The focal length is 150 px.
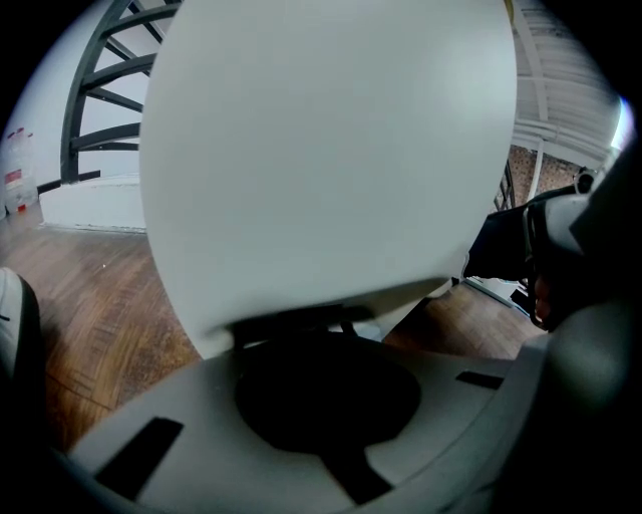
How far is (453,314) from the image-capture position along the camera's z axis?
254 mm

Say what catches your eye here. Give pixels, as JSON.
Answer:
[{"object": "dark bar", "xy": [290, 322]}, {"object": "bin wall", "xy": [321, 151]}]
